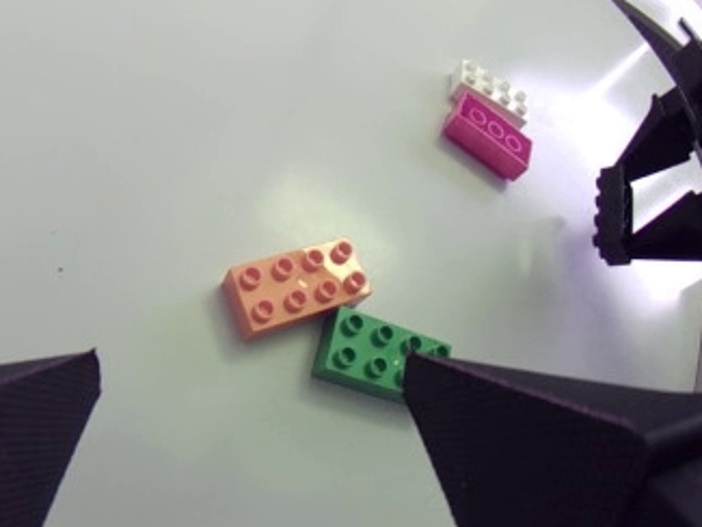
Q: How far away does the spot at (14,7) sit from the point where this was shot in cm? Use a full sentence.
A: From the lens, the spot at (14,7) is about 23.9 cm away.
Q: Where along the depth axis is the spot at (132,44), counting from the camera in cm? Use a full sentence.
A: Seen from the camera, the spot at (132,44) lies at a depth of 26.3 cm.
Q: Which sits further from the lens, the spot at (135,474) or the spot at (348,482)? Use a full sentence.
A: Between the spot at (135,474) and the spot at (348,482), the one that lies farther from the camera is the spot at (348,482).
Q: What's the camera depth reading for the spot at (353,124) in cm? Use a full sentence.
A: The range from the camera to the spot at (353,124) is 30.3 cm.
Q: Where along the depth axis is the spot at (567,303), counting from the camera in cm? Use a full sentence.
A: Measured from the camera, the spot at (567,303) is 32.0 cm away.
Q: Is the camera more than 20 cm away from the spot at (454,409)? Write 1 for yes and 0 for no.
A: 0
Q: Compute the norm of the vector from the spot at (567,303) to the spot at (348,482). [cm] Use a full sentence.
A: The distance separating the spot at (567,303) and the spot at (348,482) is roughly 19.7 cm.
